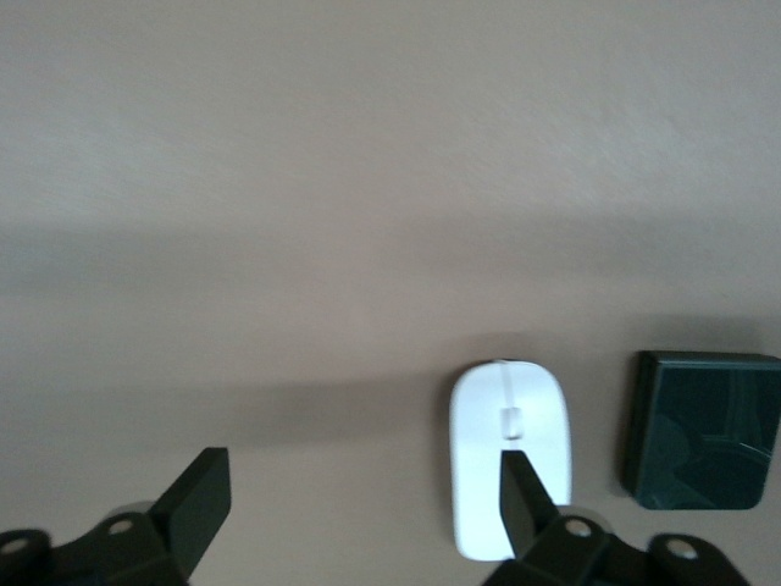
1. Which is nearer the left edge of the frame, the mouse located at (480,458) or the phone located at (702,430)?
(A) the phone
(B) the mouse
B
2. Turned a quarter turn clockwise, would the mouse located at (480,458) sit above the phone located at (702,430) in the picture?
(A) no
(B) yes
B
